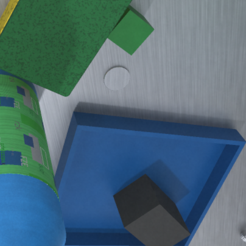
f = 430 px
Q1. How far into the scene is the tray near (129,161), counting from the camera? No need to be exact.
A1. about 0.45 meters

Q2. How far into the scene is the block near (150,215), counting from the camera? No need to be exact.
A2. about 0.43 meters

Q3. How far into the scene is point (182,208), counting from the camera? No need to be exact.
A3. about 0.51 meters

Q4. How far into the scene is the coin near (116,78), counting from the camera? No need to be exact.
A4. about 0.39 meters

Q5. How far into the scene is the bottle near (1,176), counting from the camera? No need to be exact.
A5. about 0.24 meters

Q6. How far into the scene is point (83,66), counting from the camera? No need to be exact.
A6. about 0.33 meters

